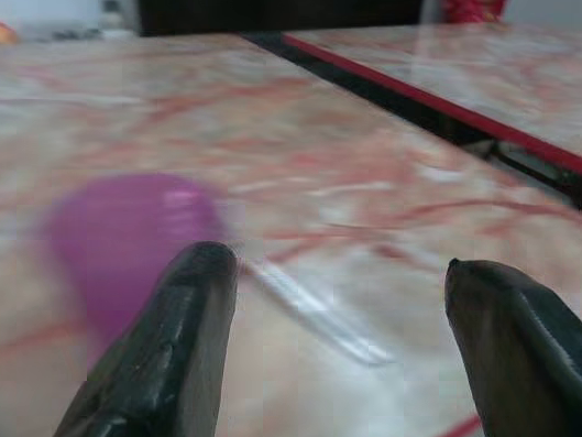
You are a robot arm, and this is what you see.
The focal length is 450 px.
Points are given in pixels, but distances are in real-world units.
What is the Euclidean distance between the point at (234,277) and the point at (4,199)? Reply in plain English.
Looks like 33 centimetres.
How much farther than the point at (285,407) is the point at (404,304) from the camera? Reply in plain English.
6 centimetres more distance.
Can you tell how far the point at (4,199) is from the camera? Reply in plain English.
That's 35 centimetres.
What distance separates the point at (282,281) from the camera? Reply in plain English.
28 centimetres, roughly.
